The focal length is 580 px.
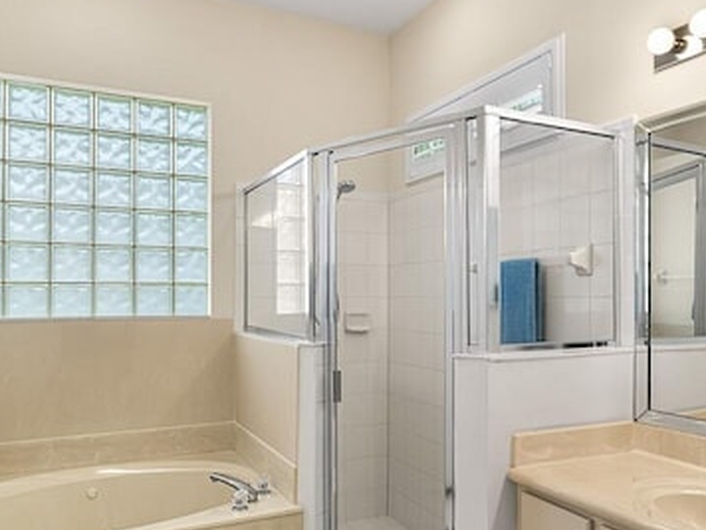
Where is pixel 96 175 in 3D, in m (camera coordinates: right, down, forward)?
(-1.30, -0.44, 3.03)

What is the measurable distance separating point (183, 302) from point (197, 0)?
1611 mm

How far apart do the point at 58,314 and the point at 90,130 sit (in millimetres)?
940

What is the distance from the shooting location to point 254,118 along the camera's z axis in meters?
3.33

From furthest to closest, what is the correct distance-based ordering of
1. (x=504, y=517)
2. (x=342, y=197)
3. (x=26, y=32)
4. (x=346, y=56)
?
(x=346, y=56)
(x=26, y=32)
(x=342, y=197)
(x=504, y=517)

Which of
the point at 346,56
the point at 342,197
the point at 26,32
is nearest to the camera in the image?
the point at 342,197

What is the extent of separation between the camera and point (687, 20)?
1927mm

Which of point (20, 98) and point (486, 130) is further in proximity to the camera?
point (20, 98)

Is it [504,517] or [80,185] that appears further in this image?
[80,185]

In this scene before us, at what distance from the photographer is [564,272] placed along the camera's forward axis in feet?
6.63

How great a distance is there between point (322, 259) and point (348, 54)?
1.73m

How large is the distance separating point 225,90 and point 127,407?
1769mm

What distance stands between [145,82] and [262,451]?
197cm

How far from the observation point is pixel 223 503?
8.91 feet

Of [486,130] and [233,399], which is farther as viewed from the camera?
[233,399]

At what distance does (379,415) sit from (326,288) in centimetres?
55

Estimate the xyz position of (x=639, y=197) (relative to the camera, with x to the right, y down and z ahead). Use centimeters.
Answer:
(100, -23, 205)

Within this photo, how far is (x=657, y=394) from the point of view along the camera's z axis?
1940 mm

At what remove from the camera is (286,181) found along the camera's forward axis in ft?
8.97

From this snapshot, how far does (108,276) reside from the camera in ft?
9.86

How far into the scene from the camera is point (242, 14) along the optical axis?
132 inches

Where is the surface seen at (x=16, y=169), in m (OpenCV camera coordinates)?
(-1.62, -0.45, 2.89)

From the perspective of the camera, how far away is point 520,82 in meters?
2.63
